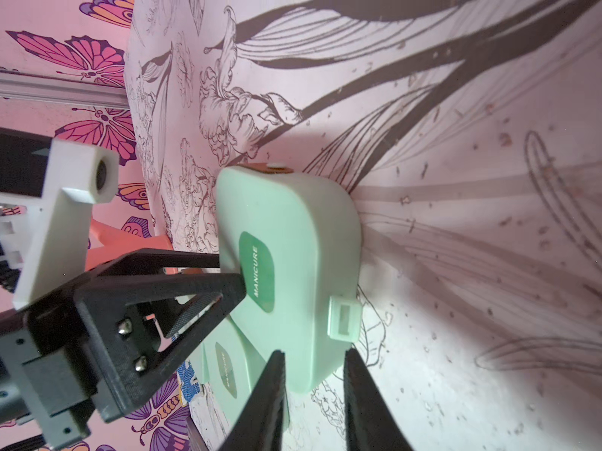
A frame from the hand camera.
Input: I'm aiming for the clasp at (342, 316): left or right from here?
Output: right
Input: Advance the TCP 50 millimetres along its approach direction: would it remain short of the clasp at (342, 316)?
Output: no
